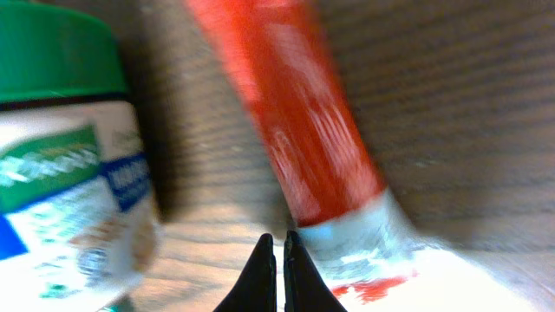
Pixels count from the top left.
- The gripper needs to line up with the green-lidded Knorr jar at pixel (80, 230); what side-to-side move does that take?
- left by 51 mm
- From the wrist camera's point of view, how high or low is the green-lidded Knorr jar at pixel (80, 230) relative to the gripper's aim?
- up by 22 mm
